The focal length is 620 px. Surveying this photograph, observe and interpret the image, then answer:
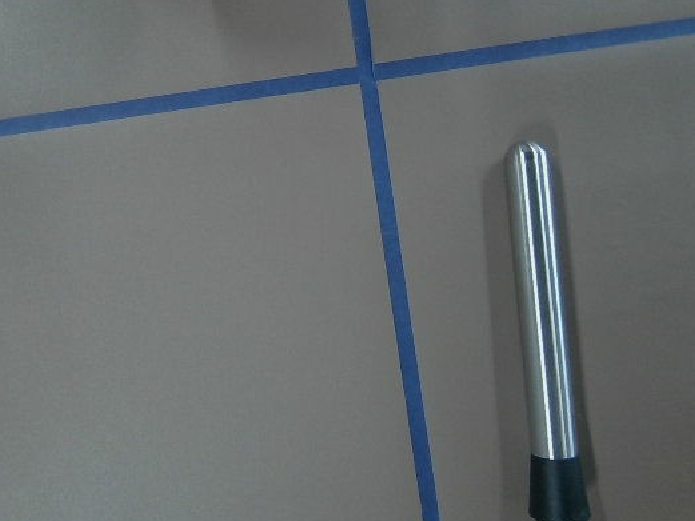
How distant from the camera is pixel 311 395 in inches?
14.26

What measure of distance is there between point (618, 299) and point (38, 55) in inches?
14.34

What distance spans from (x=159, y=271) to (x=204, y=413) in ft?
0.287

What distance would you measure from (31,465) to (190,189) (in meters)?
0.188

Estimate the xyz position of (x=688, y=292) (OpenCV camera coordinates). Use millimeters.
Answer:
(195, 18, 365)

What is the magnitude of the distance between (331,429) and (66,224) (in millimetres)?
196

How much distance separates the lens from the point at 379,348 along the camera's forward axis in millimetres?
362

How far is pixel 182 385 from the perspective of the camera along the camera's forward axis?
0.360 meters

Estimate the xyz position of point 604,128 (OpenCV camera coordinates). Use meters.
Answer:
(0.147, -0.076, 0.360)

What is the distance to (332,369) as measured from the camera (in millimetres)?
362

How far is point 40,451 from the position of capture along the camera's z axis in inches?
14.15

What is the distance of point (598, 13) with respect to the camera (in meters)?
0.357

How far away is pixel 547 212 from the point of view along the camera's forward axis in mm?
346

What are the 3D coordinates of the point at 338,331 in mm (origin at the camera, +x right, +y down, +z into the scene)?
(-6, 41, 361)

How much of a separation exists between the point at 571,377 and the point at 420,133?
16.0 centimetres

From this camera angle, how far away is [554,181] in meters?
0.361

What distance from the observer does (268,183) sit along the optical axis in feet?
1.170

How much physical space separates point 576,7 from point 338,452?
29.1cm
